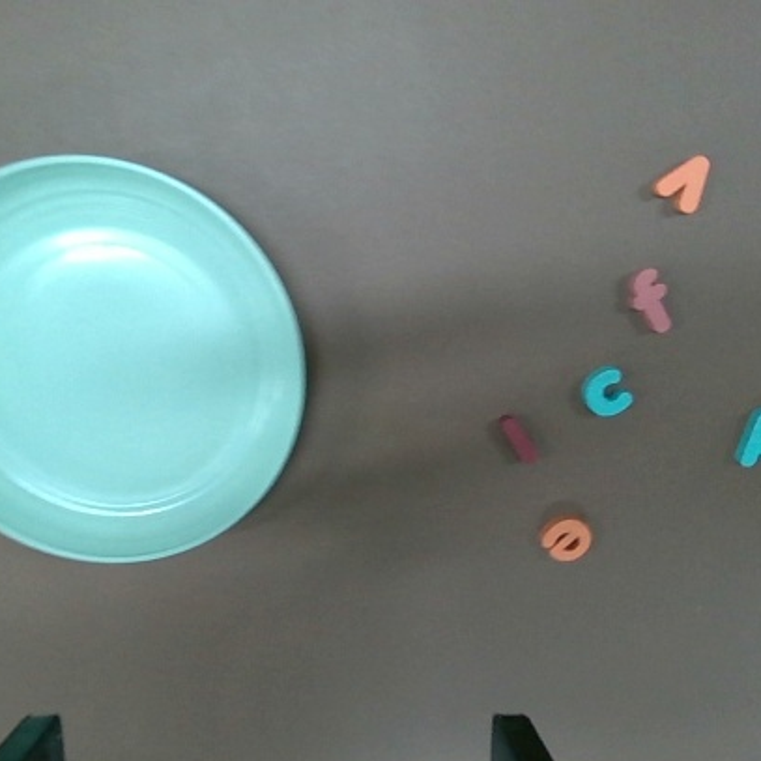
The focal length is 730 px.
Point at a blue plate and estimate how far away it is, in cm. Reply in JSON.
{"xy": [92, 346], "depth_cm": 36.0}
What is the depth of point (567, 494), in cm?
39.6
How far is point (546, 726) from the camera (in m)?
0.445
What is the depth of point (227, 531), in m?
0.400
